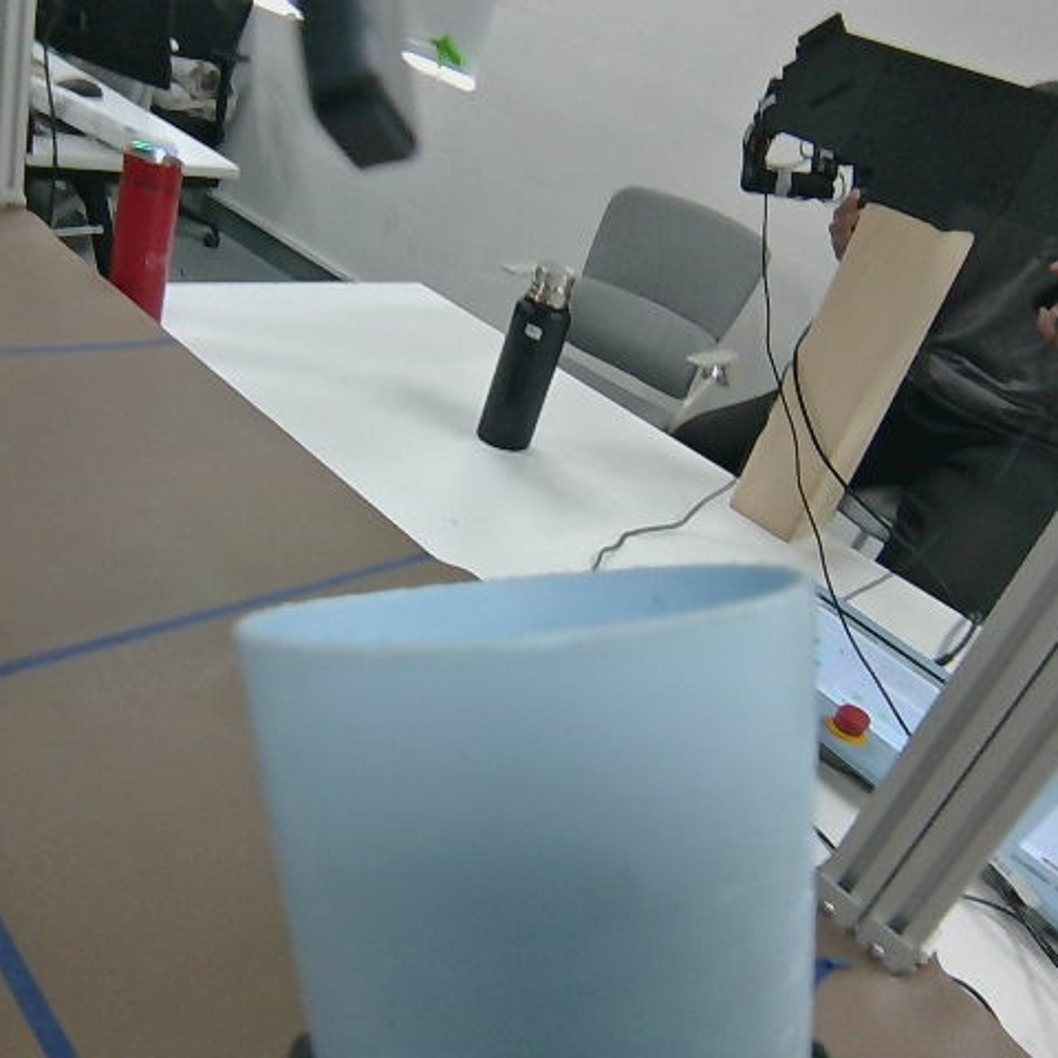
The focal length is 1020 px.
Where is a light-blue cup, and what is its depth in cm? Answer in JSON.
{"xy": [538, 783], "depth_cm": 11.4}
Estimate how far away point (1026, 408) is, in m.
1.448
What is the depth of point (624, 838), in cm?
11.6
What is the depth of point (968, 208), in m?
1.049
